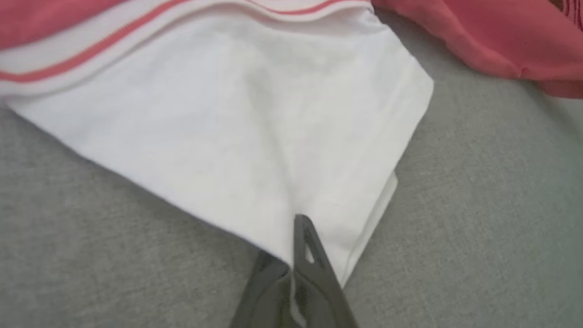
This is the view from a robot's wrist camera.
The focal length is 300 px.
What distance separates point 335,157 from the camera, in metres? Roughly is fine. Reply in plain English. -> Point 335,157 is at a depth of 0.12 m.
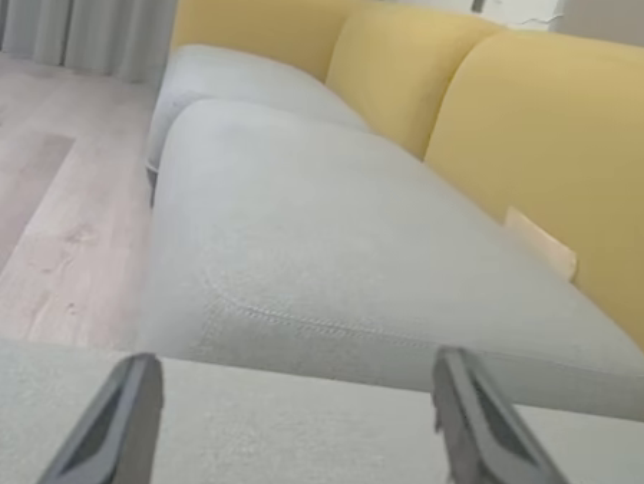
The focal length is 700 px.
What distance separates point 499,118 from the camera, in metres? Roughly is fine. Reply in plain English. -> Point 499,118 is at a depth of 1.43 m.
